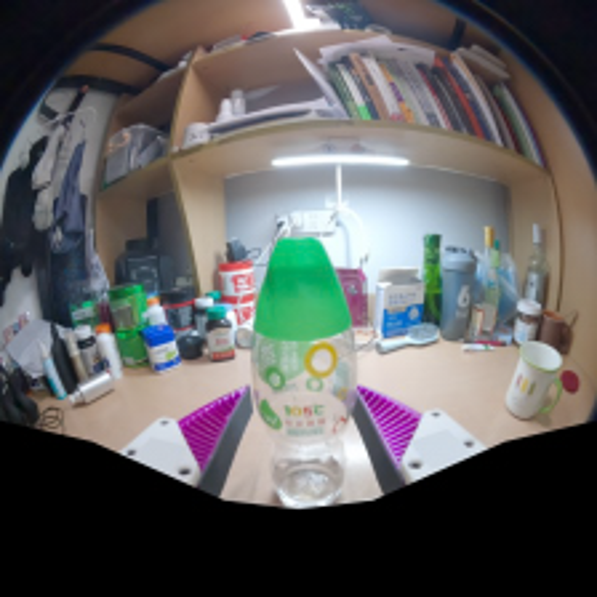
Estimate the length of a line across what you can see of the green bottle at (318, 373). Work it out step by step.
Real span ~ 5.4 cm
Edge pixels: (254, 373), (355, 373)
Span in the image = 355 - 254 = 101 px
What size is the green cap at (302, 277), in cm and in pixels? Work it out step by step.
Real span ~ 4.9 cm
Edge pixels: (302, 238), (302, 339)
Span in the image = 339 - 238 = 101 px
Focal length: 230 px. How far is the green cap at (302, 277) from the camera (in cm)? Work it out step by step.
Depth = focal length * real span / span in the image = 230 * 4.9 / 101 = 11.2 cm
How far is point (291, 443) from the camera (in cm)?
11.8
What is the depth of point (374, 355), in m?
0.45
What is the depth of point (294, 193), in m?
0.72
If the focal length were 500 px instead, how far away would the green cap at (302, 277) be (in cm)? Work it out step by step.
Depth = focal length * real span / span in the image = 500 * 4.9 / 101 = 24.3 cm
